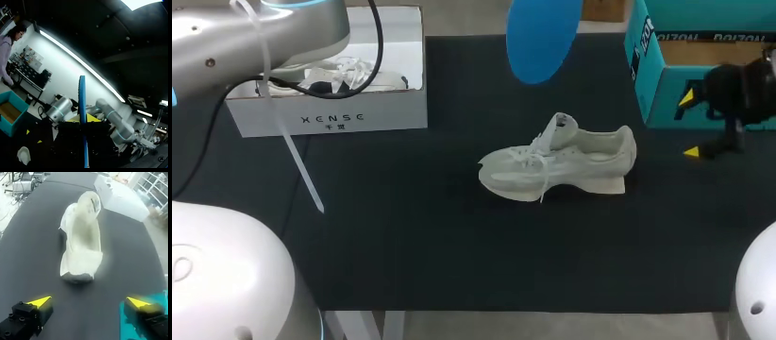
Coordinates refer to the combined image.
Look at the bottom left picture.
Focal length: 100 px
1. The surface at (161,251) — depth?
202.5 centimeters
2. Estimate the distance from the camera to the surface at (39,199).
38.8 centimeters
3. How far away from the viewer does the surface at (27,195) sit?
146.8 centimeters
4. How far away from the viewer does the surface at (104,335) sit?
20.7 centimeters
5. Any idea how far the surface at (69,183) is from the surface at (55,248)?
54.1 centimeters
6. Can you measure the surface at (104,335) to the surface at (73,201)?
53.6 centimeters
